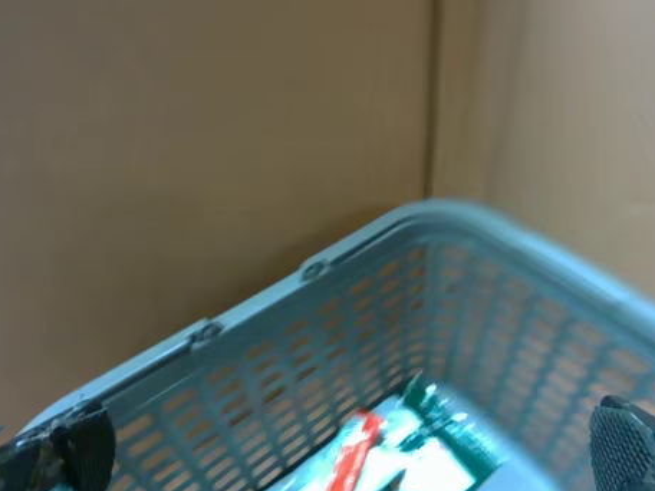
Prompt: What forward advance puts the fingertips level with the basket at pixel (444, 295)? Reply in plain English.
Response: Approx. 35.2 centimetres.

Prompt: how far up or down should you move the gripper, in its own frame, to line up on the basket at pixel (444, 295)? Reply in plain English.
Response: Go 17.6 centimetres down.

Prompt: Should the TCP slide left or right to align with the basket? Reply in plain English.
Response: Right, judging by the image.

